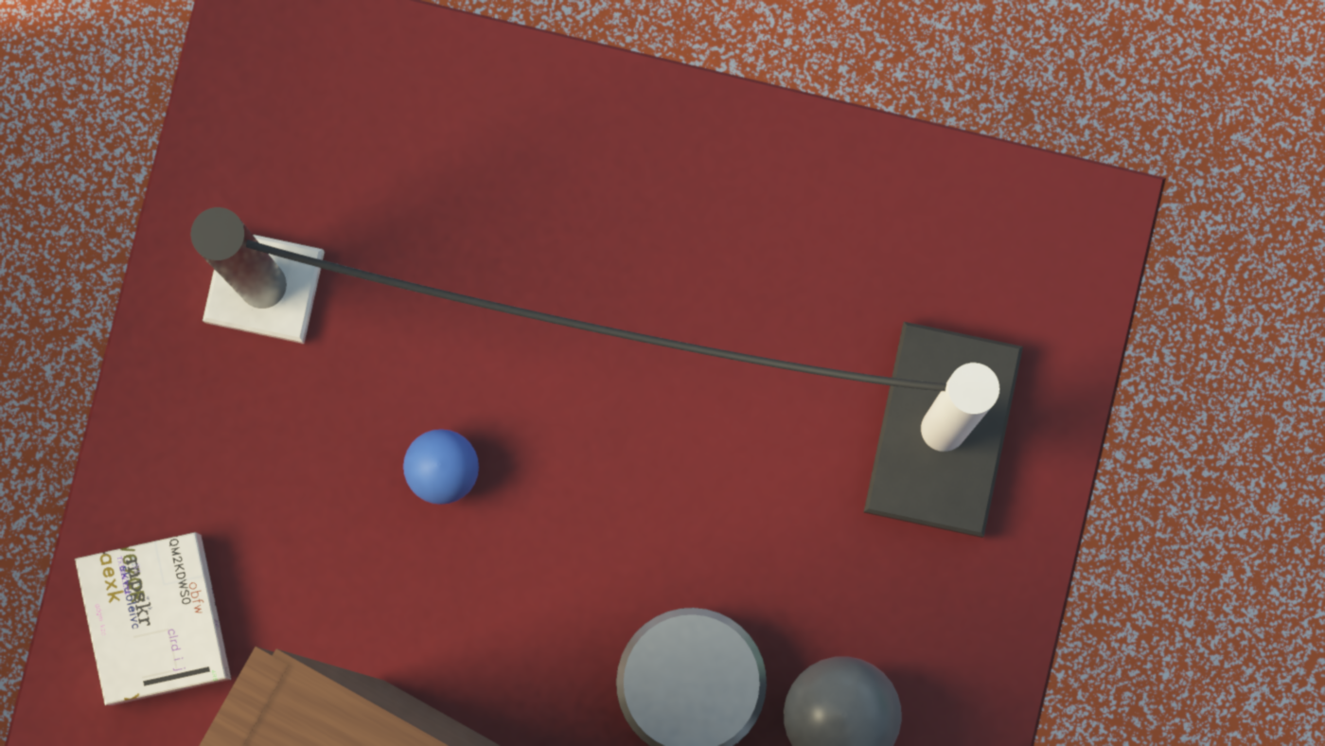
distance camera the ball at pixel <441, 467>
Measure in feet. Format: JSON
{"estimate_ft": 7.9}
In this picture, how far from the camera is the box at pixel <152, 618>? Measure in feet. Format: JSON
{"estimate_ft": 8.0}
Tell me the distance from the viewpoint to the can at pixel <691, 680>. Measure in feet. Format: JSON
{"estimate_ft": 7.9}
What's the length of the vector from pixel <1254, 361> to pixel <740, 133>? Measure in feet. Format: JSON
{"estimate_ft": 3.0}
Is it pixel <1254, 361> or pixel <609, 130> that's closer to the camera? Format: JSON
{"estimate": "pixel <609, 130>"}
